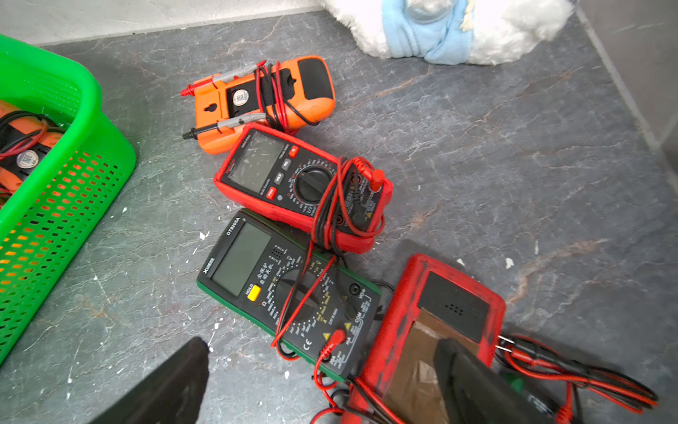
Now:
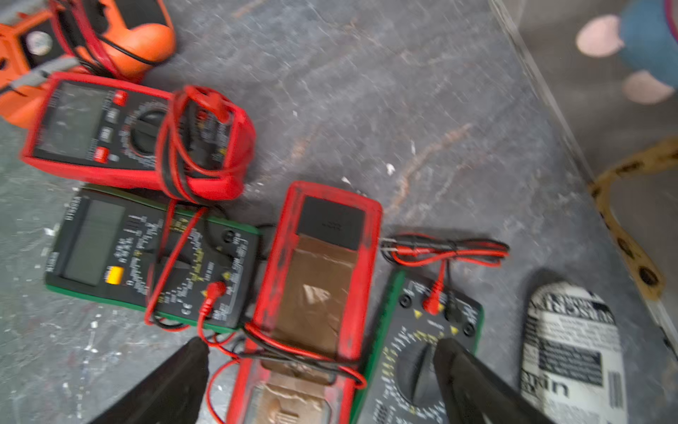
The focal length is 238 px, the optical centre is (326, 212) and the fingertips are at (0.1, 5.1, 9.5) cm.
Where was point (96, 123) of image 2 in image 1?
[272, 167]
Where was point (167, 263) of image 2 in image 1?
[302, 298]
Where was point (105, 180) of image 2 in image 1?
[268, 213]
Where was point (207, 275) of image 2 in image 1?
[331, 319]
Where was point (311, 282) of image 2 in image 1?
[426, 359]
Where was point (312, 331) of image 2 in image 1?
[421, 412]
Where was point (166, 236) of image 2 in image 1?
[303, 273]
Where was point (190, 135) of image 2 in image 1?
[346, 196]
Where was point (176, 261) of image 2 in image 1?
[308, 299]
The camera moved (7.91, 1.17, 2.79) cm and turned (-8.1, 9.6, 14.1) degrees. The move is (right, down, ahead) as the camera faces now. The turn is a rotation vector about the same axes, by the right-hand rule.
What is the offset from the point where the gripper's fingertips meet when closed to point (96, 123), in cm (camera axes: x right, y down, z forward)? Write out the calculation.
Same point in image 1: (272, 167)
Lens distortion: small
Corrected for the turn = (272, 167) rotated by (8.1, -9.6, -14.1) degrees = (211, 149)
Disparity in x = 211 - 96 = 115 px
Pixels from centre = 211 - 326 = -115 px
Depth = (focal length * move right - pixels from centre * move ahead) / disparity = (238 * 7.91 - (-115) * 2.79) / 115 = (1882.58 - (-320.85)) / 115 = 2203.43 / 115 = 19.2 cm
Right of the camera: about -18.6 cm
Down from the camera: about -6.7 cm
Offset = (right, down, depth) - fingertips = (-18.6, -6.7, 19.2) - (0.1, 5.1, 9.5) = (-18.7, -11.8, 9.7) cm
If I closed now, would that point be between the fingertips? no
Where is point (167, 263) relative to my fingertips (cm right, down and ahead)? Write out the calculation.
Same point in image 1: (302, 298)
Lens distortion: small
Corrected for the turn = (302, 298) rotated by (8.1, -9.6, -14.1) degrees = (280, 271)
Disparity in x = 280 - 167 = 113 px
Pixels from centre = 280 - 326 = -46 px
Depth = (focal length * move right - pixels from centre * move ahead) / disparity = (238 * 7.91 - (-46) * 2.79) / 113 = (1882.58 - (-128.34)) / 113 = 2010.92 / 113 = 17.8 cm
Right of the camera: about -11.9 cm
Down from the camera: about 3.5 cm
Offset = (right, down, depth) - fingertips = (-11.9, 3.5, 17.8) - (0.1, 5.1, 9.5) = (-12.0, -1.6, 8.3) cm
If I closed now, would that point be between the fingertips? no
